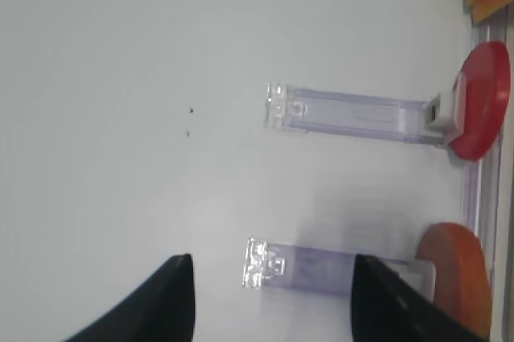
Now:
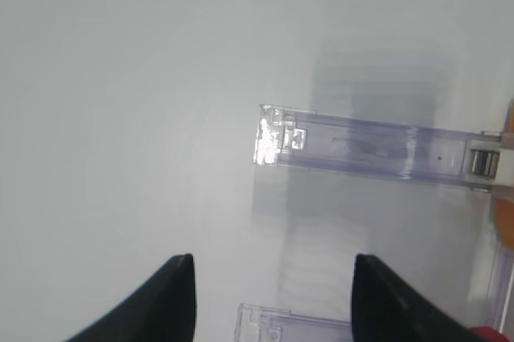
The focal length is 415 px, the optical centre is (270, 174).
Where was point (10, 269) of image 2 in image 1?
[75, 62]
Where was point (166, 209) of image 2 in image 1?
[210, 10]
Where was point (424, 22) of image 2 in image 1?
out of view
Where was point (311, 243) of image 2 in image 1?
[328, 34]
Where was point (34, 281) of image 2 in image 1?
[94, 71]
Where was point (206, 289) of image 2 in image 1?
[241, 74]
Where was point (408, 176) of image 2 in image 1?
out of view
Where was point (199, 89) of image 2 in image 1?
out of view
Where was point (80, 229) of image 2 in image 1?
[138, 28]
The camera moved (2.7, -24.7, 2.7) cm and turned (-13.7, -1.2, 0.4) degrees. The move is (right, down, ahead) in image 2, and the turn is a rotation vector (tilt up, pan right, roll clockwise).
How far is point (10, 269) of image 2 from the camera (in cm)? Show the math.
In image 1: (75, 62)
Lens distortion: small
Corrected for the turn = (75, 62) rotated by (13.7, 1.2, -0.4) degrees = (65, -51)
Parallax in y = -51 - 269 = -320 px
Pixels from centre = -51 - 174 = -225 px
Depth = (focal length · move down - pixels from centre · move ahead) / parallax = (415 · (-24.7) - (-225) · 2.7) / (-320) = (-10250.5 - (-607.5)) / (-320) = -9643 / (-320) = 30.1 cm
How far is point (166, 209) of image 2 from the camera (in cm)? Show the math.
In image 1: (210, 10)
Lens distortion: small
Corrected for the turn = (210, 10) rotated by (13.7, 1.2, -0.4) degrees = (210, -118)
Parallax in y = -118 - 209 = -327 px
Pixels from centre = -118 - 174 = -292 px
Depth = (focal length · move down - pixels from centre · move ahead) / parallax = (415 · (-24.7) - (-292) · 2.7) / (-327) = (-10250.5 - (-788.4)) / (-327) = -9462.1 / (-327) = 28.9 cm
